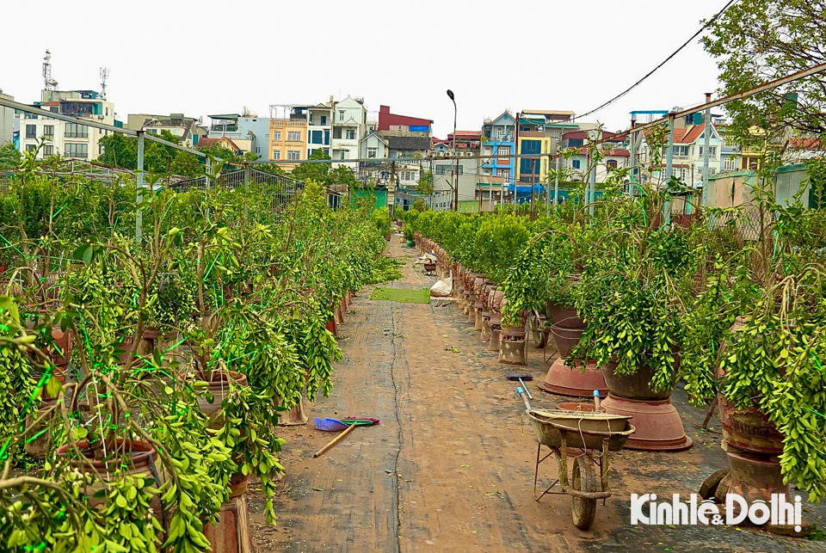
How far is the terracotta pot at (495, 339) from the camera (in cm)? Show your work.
Opposite edges: (495, 328), (493, 351)
True size ≈ 34.7 cm
Size in the image = √((495 − 493)² + (351 − 328)²) = 23 px
Focal length ≈ 810 px
Depth = focal length × true size / size in the image = 810 × 34.7 / 23 = 1222.0 cm
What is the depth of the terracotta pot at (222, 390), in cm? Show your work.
Opposite edges: (201, 411), (244, 374)
True size ≈ 32.5 cm
Size in the image = √((244 − 201)² + (411 − 374)²) = 57 px
Depth = focal length × true size / size in the image = 810 × 32.5 / 57 = 461.8 cm
